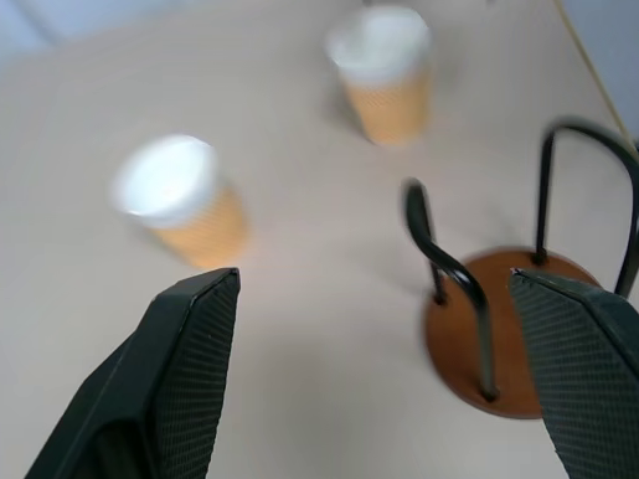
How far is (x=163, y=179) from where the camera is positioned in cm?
35.8

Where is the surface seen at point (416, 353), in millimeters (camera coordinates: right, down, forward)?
(59, 69, 296)

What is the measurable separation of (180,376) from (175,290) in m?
0.018

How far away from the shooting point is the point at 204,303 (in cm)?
8.0

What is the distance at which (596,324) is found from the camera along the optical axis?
0.237ft

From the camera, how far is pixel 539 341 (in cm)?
9.4

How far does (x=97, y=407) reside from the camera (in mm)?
60

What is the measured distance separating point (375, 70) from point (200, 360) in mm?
306

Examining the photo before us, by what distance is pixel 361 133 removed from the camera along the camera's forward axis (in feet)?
1.369

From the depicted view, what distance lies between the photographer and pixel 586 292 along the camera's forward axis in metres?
0.080

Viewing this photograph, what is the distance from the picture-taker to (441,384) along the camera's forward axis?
0.281 meters

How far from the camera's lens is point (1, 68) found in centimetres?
84.2

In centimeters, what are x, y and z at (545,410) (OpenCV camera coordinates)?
(4.3, 3.2, 9.1)

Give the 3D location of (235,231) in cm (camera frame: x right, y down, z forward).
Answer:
(-6.5, -0.6, 38.2)

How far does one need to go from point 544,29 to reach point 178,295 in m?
0.444

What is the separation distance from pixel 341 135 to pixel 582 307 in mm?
362

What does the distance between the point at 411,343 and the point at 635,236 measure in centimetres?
15.3

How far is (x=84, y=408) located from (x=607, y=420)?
0.072 m
